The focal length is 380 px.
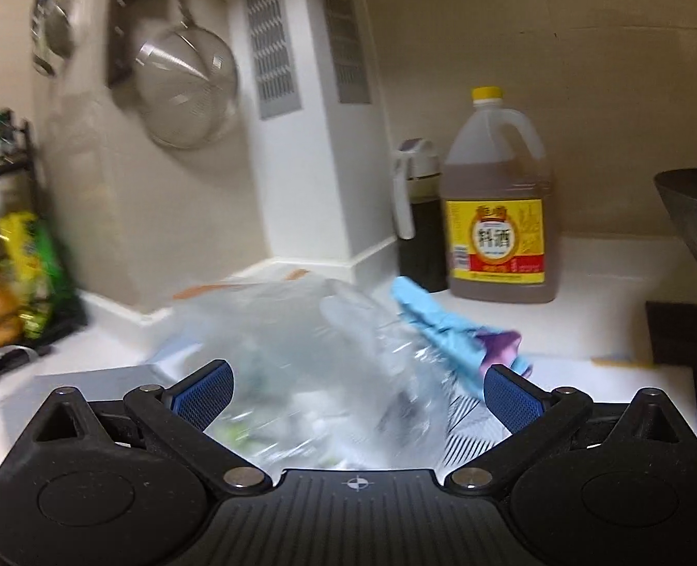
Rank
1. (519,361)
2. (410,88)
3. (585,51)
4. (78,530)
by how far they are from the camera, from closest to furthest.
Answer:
1. (78,530)
2. (519,361)
3. (585,51)
4. (410,88)

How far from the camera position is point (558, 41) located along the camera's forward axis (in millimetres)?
365

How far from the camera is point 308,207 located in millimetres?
533

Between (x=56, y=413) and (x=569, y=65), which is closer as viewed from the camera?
(x=56, y=413)

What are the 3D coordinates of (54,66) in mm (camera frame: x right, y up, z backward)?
(-465, 333, -409)

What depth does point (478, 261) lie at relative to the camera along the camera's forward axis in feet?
1.40

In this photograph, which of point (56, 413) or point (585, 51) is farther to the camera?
point (585, 51)

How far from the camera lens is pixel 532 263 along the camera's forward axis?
0.39 metres

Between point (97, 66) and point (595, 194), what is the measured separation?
0.64 metres

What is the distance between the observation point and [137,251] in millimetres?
435

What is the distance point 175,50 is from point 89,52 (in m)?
0.12

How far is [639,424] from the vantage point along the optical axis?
0.213ft

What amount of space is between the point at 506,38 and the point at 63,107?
63.8cm

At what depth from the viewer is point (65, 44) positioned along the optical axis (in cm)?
35.6

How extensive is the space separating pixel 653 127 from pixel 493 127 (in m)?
0.22

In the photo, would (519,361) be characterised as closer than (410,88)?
Yes

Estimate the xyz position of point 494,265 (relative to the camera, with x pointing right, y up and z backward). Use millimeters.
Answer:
(163, 19, -417)

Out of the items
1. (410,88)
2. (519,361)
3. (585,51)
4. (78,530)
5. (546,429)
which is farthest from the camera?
(410,88)

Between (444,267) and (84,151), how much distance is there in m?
0.51

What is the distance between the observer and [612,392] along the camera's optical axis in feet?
0.70

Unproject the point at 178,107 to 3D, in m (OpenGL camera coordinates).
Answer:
(-0.219, 0.222, -0.430)

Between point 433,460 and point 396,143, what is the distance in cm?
46.4

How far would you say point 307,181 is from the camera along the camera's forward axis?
0.52m
